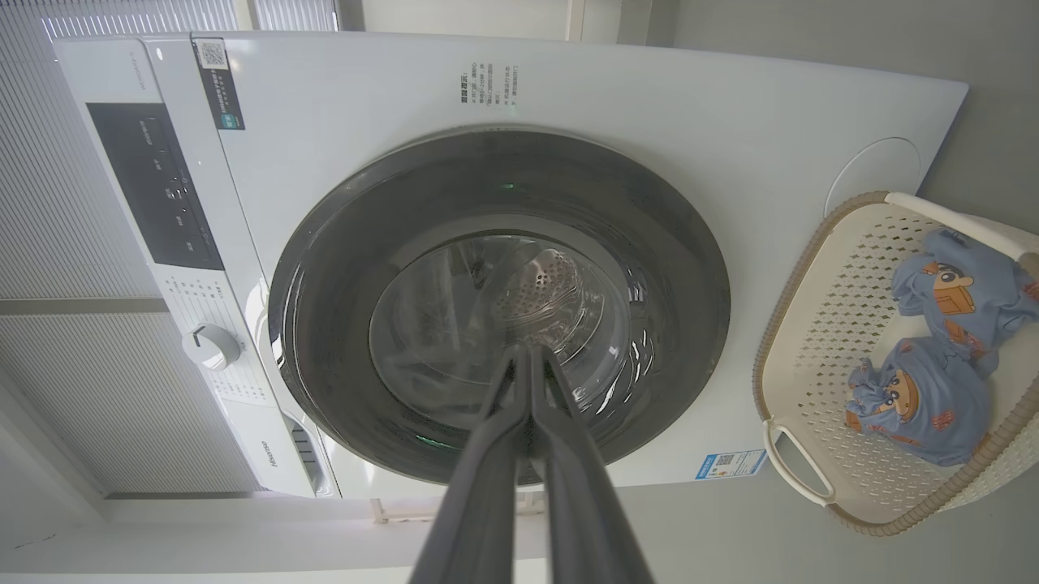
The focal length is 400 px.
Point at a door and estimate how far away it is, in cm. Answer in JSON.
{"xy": [325, 267], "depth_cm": 35.1}
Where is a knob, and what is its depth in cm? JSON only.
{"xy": [213, 346], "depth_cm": 43.2}
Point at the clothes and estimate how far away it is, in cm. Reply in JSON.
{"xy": [942, 348], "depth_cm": 36.8}
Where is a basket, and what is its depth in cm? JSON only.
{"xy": [811, 324], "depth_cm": 46.8}
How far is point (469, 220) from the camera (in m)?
0.360
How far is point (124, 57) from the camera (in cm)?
29.2
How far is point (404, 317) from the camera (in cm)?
45.1
